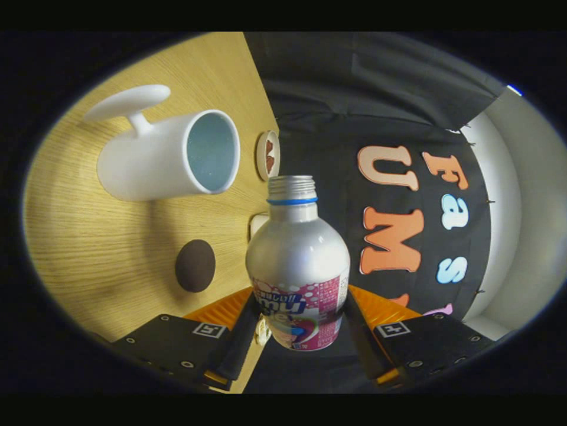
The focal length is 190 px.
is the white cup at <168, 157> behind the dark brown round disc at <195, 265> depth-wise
No.

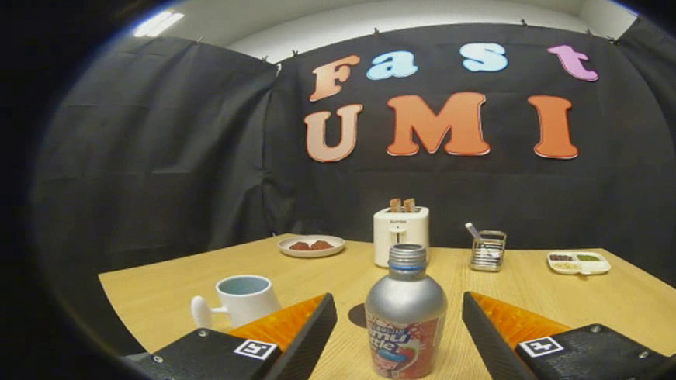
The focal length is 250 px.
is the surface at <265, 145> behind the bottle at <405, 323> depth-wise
Yes.

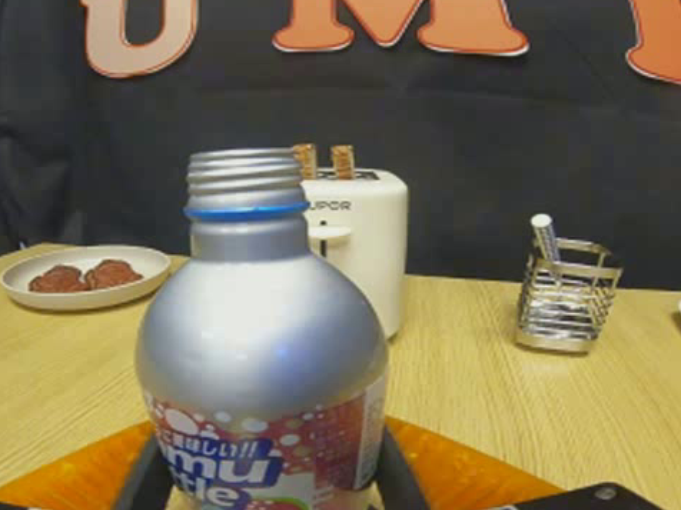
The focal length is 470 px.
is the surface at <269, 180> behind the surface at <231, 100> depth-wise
No.

